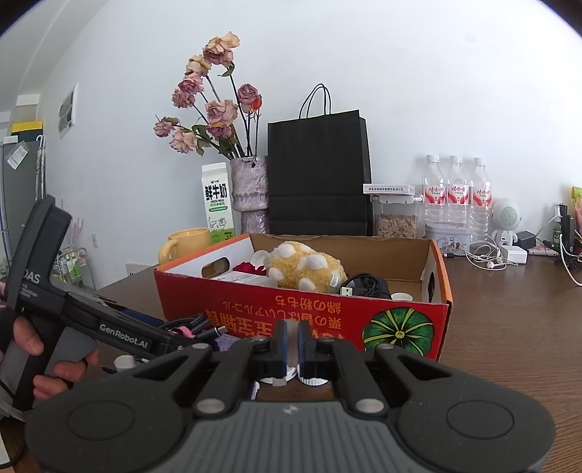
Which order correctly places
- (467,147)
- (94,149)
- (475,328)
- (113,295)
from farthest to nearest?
(94,149) > (467,147) > (113,295) > (475,328)

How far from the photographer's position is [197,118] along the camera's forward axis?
0.833m

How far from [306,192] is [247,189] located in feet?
0.536

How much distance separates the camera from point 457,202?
21.66 inches

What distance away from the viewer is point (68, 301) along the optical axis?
0.134 m

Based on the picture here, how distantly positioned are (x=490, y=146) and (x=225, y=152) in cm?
71.9

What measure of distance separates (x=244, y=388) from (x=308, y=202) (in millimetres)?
612

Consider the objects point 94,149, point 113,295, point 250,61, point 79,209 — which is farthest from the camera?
point 79,209

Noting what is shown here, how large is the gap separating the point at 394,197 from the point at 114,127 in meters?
1.367

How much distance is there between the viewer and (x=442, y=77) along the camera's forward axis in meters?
0.500

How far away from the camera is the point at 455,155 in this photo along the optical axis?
55.8cm

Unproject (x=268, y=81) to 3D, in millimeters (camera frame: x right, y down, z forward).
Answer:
(-71, -556, 695)

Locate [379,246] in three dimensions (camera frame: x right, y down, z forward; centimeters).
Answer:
(13.6, -2.6, 40.5)

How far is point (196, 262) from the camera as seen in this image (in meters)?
0.377

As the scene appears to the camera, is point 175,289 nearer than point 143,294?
Yes

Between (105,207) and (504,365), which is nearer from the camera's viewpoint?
(504,365)

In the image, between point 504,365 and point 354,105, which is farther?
point 354,105

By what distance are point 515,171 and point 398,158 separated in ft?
1.109

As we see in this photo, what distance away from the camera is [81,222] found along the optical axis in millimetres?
1428

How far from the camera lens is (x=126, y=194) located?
111.8 cm

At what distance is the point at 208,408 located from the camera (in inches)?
2.10

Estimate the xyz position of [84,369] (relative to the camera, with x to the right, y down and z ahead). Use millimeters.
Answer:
(-178, 92, 168)

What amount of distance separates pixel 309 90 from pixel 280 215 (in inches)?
14.99
